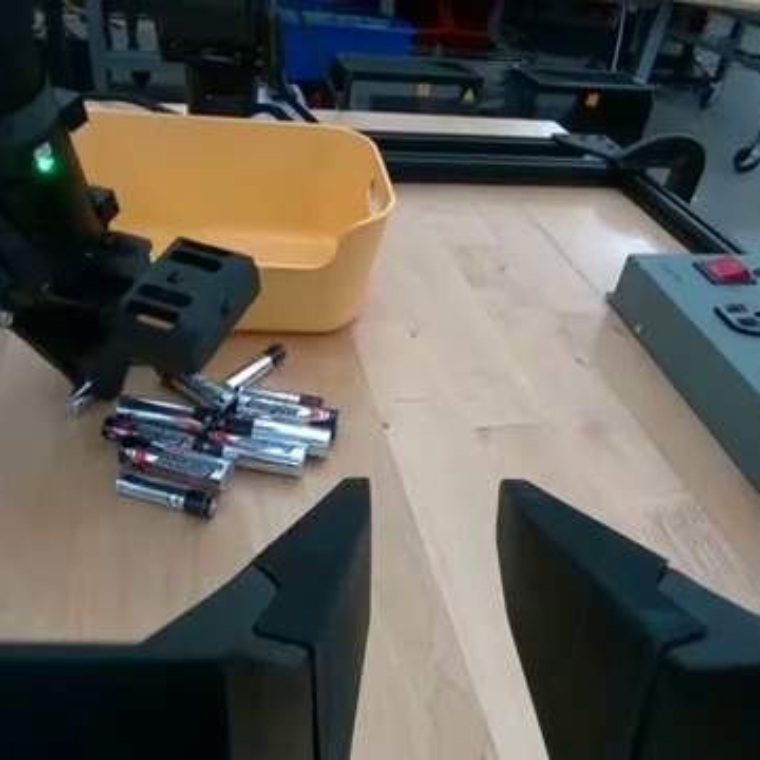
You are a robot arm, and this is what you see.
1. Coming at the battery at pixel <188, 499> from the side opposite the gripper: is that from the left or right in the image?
Left.
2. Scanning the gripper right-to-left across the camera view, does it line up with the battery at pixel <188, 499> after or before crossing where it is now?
After.
